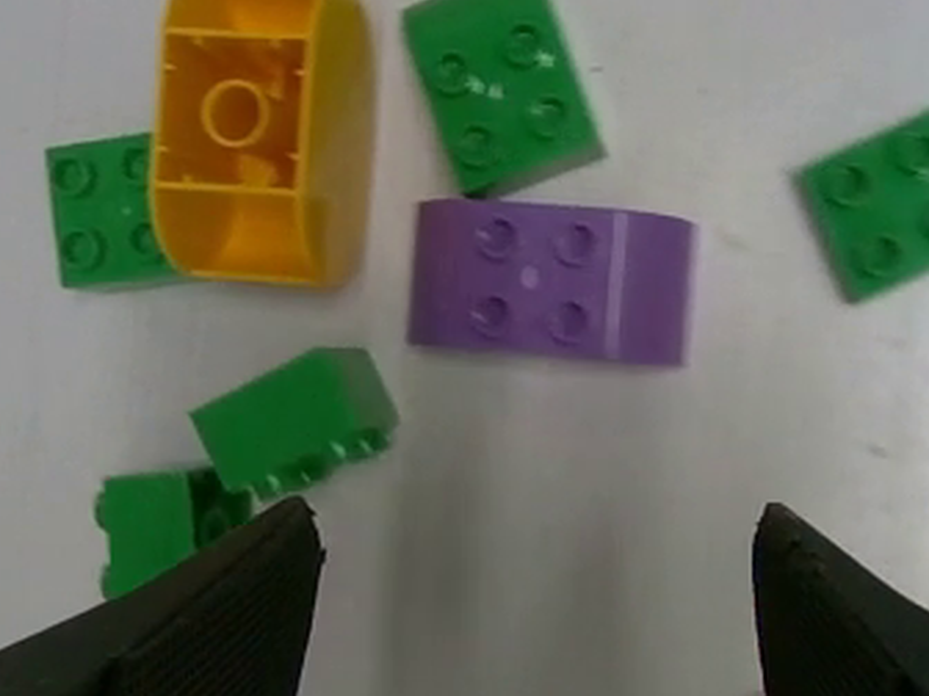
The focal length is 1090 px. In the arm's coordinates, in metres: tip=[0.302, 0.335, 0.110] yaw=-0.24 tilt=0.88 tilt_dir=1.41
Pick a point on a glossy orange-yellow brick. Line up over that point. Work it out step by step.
Glossy orange-yellow brick: pixel (264, 59)
Where the gripper would land: (590, 477)
Offset right in the image ≈ -0.061 m
Offset up in the image ≈ 0.084 m
Image right, in the arm's axes = (cos(yaw), sin(yaw)) = (cos(-0.24), sin(-0.24)) = (0.971, -0.238)
Image up, in the arm's axes = (-sin(yaw), cos(yaw)) = (0.238, 0.971)
Move = offset right × image right + offset up × image up = -0.061 × (0.971, -0.238) + 0.084 × (0.238, 0.971) = (-0.039, 0.096) m
Goal = tip + move = (0.302, 0.335) + (-0.039, 0.096) = (0.263, 0.431) m
Length of the move = √((-0.039)² + 0.096²) = 0.104 m
Lined up already (within 0.02 m)? 0.104 ≥ 0.02, so no
